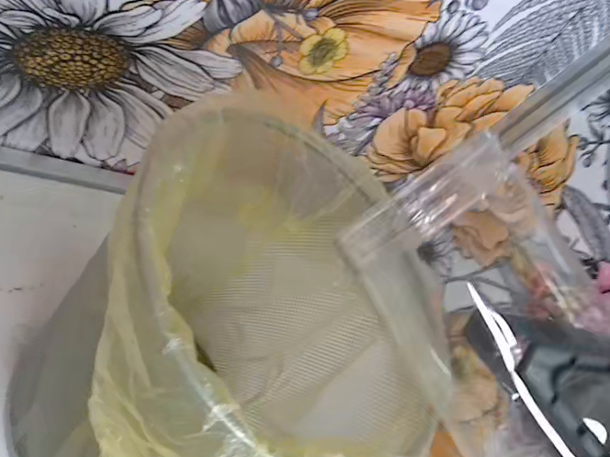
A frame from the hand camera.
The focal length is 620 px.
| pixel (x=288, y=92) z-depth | 71.4 centimeters |
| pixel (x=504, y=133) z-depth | 87.4 centimeters |
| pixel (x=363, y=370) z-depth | 50.5 centimeters |
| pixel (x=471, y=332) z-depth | 24.5 centimeters |
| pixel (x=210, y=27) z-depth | 60.7 centimeters |
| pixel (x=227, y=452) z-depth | 30.8 centimeters |
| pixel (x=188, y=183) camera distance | 42.7 centimeters |
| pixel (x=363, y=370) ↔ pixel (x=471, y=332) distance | 27.0 centimeters |
